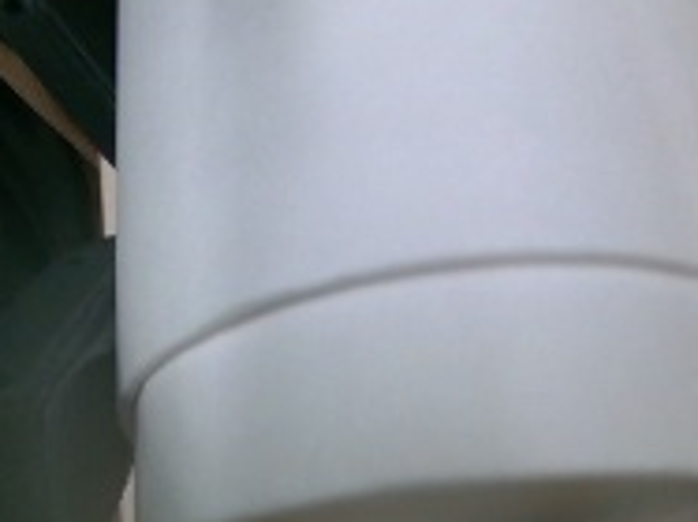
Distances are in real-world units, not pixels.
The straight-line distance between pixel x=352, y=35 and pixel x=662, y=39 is 1.0 inches.
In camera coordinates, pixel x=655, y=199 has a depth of 2.2 inches.
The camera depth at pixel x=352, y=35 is 2.4 inches.
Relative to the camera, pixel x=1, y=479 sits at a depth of 2.3 inches.
